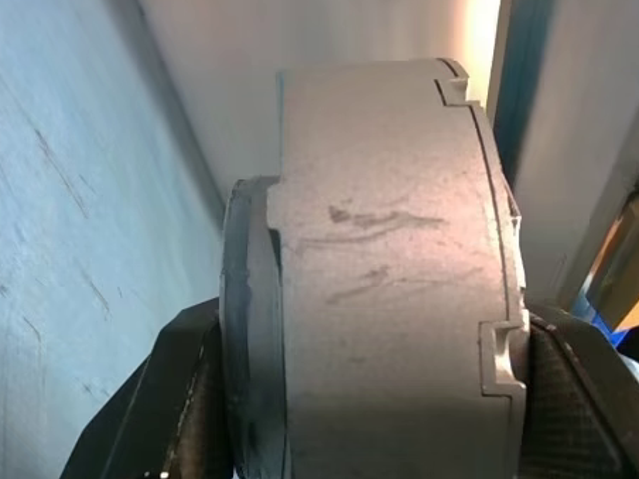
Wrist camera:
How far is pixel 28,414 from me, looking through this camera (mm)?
176 millimetres.
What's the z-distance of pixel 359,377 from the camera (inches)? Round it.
3 inches.
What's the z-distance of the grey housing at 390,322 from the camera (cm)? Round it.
7 centimetres.
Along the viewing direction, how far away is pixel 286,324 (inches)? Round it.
3 inches.
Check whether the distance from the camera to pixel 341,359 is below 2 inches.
Nope.
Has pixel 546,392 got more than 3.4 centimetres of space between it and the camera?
Yep.
